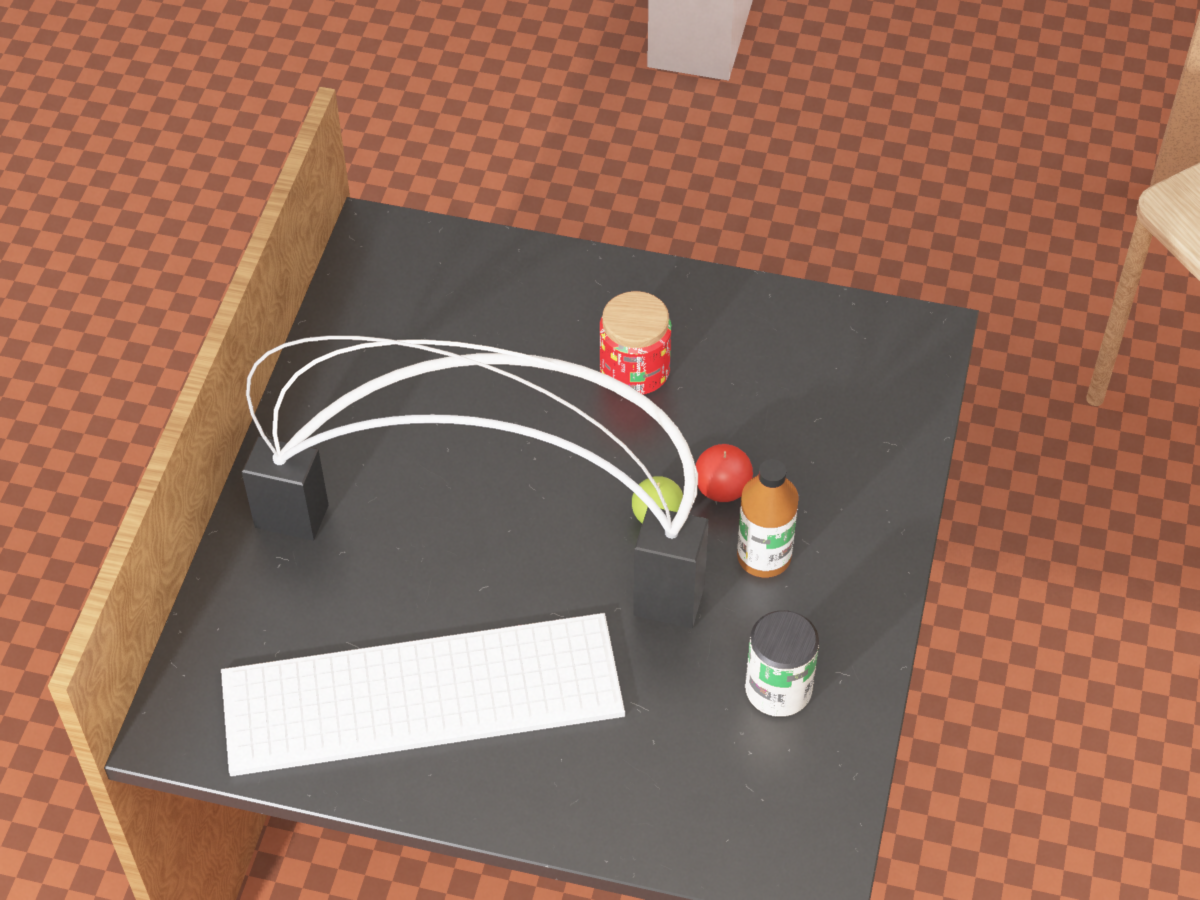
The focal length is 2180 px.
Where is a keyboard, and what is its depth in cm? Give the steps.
Location: (419, 694)
Opposite edges: (226, 722), (614, 664)
Span in the image = sqrt((614 - 226)^2 + (722 - 664)^2) = 392 px
Real span: about 43.3 cm
Depth = focal length * real span / span in the image = 2180 * 43.3 / 392 = 240.8 cm
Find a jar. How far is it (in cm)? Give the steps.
Location: (636, 341)
Opposite edges: (600, 342), (670, 342)
Span in the image = 670 - 600 = 70 px
Real span: about 8.4 cm
Depth = focal length * real span / span in the image = 2180 * 8.4 / 70 = 261.6 cm
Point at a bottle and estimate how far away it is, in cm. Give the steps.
Location: (767, 521)
Opposite edges: (740, 515), (795, 520)
Span in the image = sqrt((795 - 740)^2 + (520 - 515)^2) = 55 px
Real span: about 6.3 cm
Depth = focal length * real span / span in the image = 2180 * 6.3 / 55 = 249.7 cm
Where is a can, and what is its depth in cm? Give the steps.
Location: (781, 663)
Opposite edges: (748, 660), (815, 666)
Span in the image = sqrt((815 - 748)^2 + (666 - 660)^2) = 67 px
Real span: about 7.3 cm
Depth = focal length * real span / span in the image = 2180 * 7.3 / 67 = 237.5 cm
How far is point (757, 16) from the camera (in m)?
4.04
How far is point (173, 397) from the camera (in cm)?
351.8
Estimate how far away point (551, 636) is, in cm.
245.5
